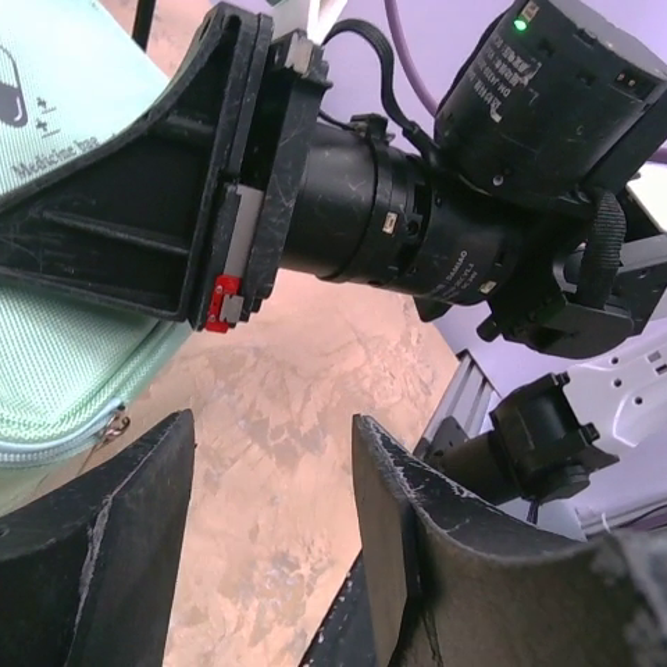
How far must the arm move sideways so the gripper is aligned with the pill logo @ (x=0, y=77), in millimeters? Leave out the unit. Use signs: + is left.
112
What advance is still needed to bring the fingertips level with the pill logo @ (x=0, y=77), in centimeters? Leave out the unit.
14.3
